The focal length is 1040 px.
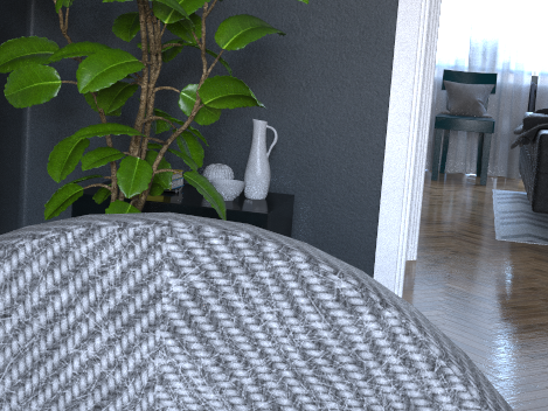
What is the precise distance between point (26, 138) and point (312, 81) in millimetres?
1116

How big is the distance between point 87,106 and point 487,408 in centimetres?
342

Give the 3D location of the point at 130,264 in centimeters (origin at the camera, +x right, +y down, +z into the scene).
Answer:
(-8, 3, 60)

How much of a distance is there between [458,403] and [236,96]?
6.65ft

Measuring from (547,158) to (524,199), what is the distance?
170cm

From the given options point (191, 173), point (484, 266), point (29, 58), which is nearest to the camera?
point (191, 173)

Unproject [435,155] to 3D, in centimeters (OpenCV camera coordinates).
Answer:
(117, -36, 753)

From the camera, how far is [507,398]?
2.85 metres

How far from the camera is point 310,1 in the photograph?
3.63 metres

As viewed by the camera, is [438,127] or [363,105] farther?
[438,127]

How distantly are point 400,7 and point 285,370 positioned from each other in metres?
3.07

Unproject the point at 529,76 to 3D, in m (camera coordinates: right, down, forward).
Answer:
(1.95, -0.99, 7.93)

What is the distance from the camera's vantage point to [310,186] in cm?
372

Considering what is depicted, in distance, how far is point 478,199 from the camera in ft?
22.2

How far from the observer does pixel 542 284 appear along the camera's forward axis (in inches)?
171

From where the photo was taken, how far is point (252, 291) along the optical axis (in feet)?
1.96

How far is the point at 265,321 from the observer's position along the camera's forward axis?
1.95 feet

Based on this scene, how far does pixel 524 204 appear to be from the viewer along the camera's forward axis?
261 inches

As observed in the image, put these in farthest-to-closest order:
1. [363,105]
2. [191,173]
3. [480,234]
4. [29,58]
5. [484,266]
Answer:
1. [480,234]
2. [484,266]
3. [363,105]
4. [29,58]
5. [191,173]

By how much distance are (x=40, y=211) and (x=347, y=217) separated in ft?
3.86

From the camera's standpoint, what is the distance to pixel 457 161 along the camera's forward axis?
812cm

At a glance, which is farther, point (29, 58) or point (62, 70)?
point (62, 70)

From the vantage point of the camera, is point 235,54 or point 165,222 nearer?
point 165,222
